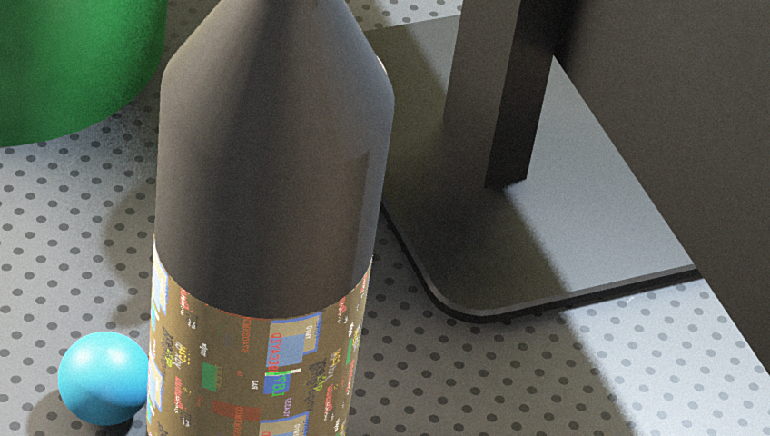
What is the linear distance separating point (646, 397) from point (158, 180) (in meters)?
0.313

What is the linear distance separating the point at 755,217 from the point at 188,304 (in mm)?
246

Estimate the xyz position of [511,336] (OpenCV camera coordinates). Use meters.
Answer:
(0.063, 0.059, 1.009)

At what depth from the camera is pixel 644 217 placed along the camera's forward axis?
1.065 meters

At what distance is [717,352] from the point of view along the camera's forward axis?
1016 mm

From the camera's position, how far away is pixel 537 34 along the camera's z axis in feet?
3.285

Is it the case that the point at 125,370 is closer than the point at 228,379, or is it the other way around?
the point at 228,379

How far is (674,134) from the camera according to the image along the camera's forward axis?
0.919m

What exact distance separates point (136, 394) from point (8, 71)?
0.203 metres

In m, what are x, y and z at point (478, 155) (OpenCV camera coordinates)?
(0.049, -0.032, 1.066)

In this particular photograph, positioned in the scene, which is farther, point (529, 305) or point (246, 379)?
point (529, 305)

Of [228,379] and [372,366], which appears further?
[372,366]

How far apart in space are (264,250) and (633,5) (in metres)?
0.255

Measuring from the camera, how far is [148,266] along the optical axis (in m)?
1.016

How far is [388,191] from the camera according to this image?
1058mm

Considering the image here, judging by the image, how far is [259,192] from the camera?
0.742 meters

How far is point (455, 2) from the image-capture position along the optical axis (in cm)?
119.2
